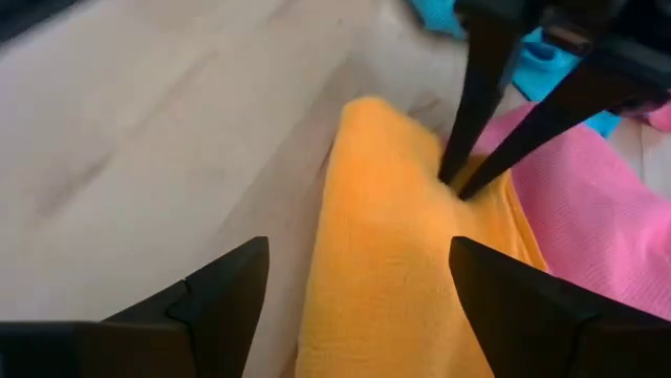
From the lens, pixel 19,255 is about 10.0 cm away.
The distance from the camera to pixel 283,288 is 12.5 cm.
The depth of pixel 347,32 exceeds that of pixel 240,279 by 11.4 cm.
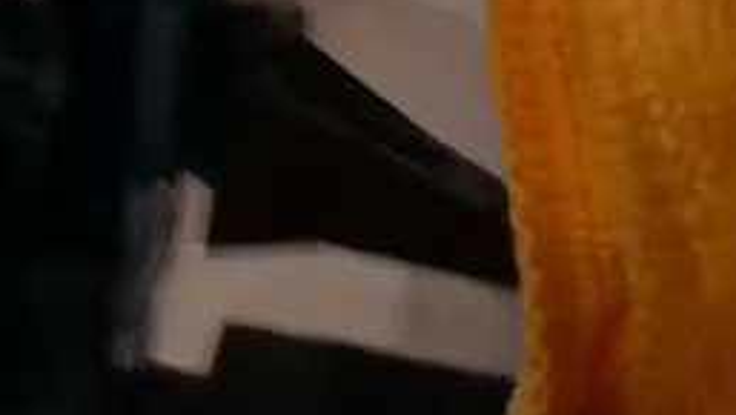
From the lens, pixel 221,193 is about 13.0 cm away.
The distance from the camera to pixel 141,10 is 12.6 cm.
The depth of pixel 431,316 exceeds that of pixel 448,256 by 5.5 cm.
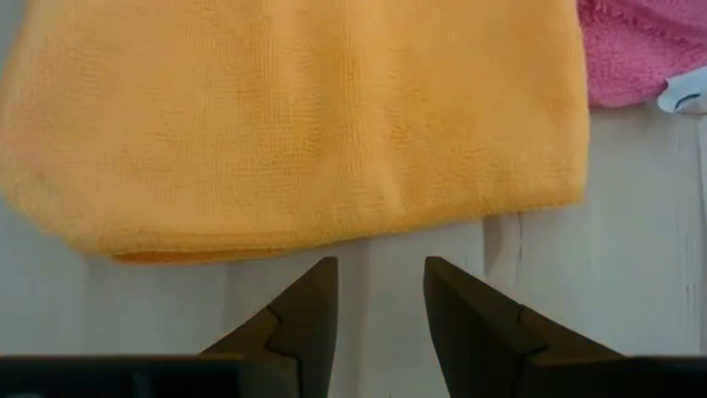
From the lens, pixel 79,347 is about 12.3 cm away.
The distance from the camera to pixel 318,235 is 12.2 cm.
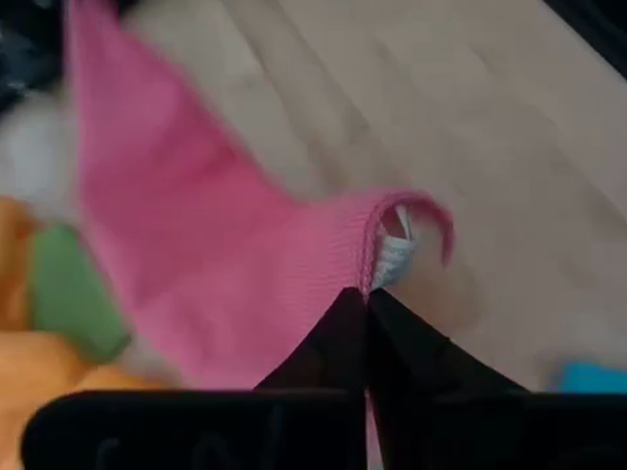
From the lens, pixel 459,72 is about 30.7 cm away.
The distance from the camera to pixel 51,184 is 42.4 cm.
